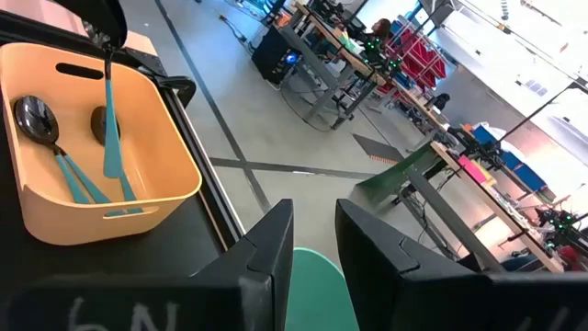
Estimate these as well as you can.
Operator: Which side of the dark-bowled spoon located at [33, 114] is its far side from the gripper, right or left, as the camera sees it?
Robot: left
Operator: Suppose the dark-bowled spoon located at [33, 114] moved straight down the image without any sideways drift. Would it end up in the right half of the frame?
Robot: no
